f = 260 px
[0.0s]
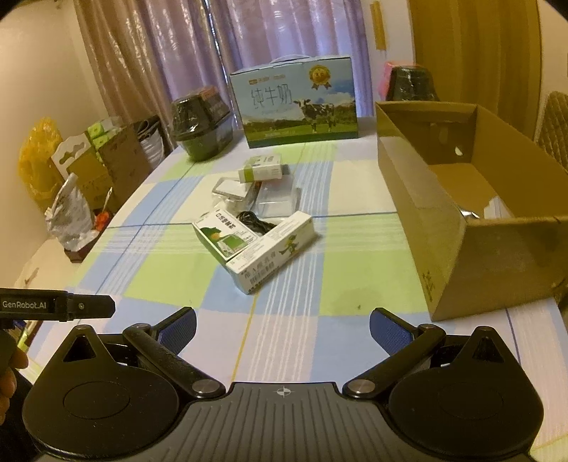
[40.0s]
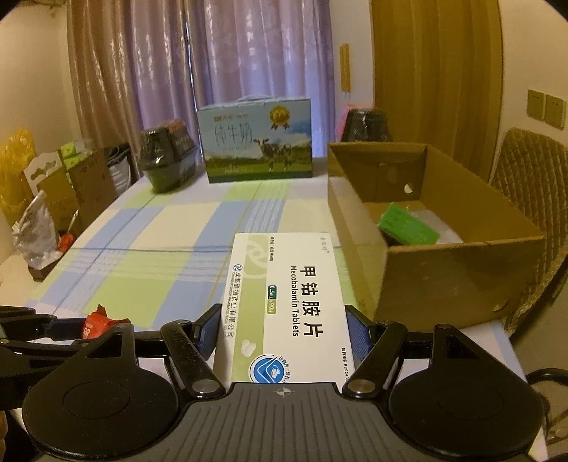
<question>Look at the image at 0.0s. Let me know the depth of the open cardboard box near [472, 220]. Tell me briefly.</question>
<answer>About 15.1 cm.</answer>
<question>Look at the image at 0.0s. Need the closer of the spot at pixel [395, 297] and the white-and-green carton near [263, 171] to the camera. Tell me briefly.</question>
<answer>The nearer one is the spot at pixel [395, 297].</answer>
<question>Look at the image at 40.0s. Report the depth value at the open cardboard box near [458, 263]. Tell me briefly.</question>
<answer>Depth: 19.8 cm.</answer>
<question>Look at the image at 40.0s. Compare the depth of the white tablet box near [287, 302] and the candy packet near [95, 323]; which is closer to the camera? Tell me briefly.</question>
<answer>The closer one is the white tablet box.</answer>
